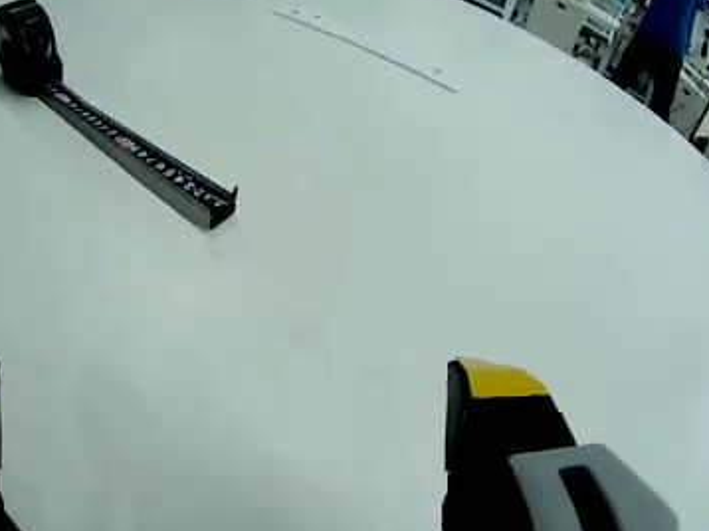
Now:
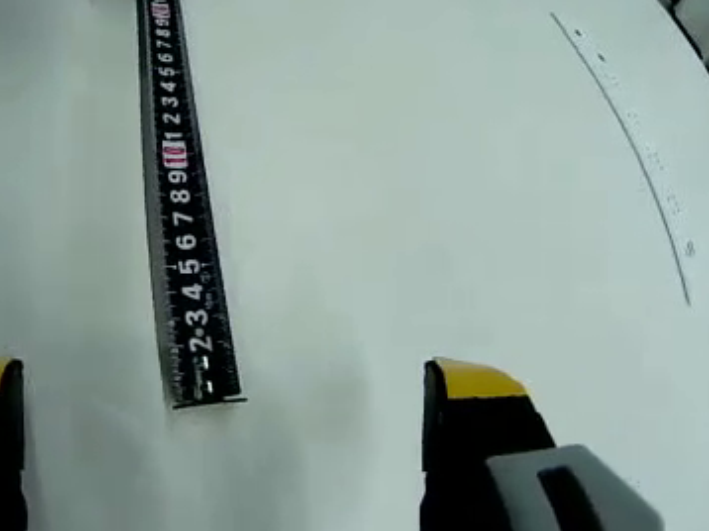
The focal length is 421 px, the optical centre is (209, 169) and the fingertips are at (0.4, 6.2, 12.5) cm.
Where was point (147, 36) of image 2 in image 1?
[77, 119]
